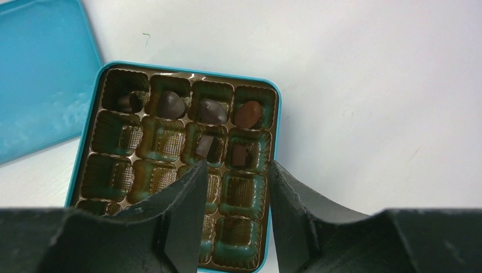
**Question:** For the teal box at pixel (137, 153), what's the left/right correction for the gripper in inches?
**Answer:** Left by 4 in.

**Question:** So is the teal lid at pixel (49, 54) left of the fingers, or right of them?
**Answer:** Left.

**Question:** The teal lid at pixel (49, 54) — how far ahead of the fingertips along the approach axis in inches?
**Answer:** 7 in.

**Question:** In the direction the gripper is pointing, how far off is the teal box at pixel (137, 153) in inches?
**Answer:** 2 in.

